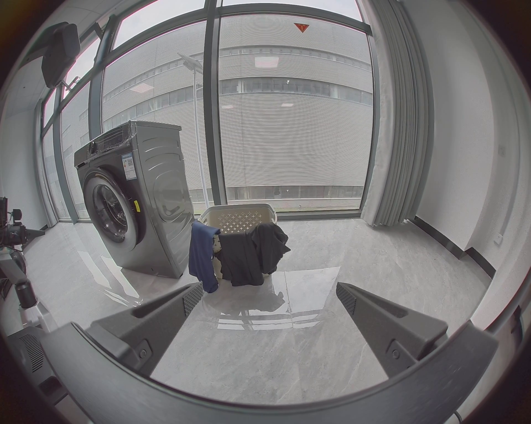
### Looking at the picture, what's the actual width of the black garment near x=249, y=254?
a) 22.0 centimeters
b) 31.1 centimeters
b

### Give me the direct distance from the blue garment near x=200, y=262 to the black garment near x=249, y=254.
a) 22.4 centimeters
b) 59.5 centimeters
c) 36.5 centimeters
a

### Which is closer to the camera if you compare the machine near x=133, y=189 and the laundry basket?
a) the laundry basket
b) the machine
b

